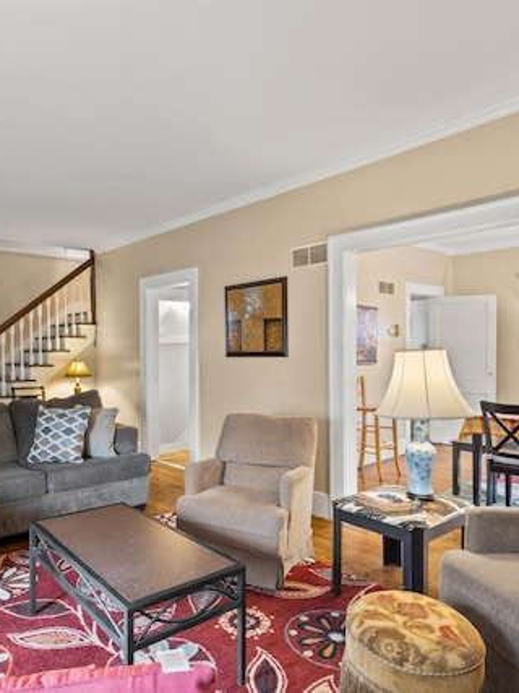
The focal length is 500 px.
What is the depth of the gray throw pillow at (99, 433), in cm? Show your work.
Endpoints: (102, 407), (100, 458)
Physical size: about 40.9 cm
Size in pixels = sqrt((102 - 100)^2 + (458 - 407)^2) = 51 px
Depth = focal length * physical size / size in pixels = 500 * 40.9 / 51 = 401.0 cm
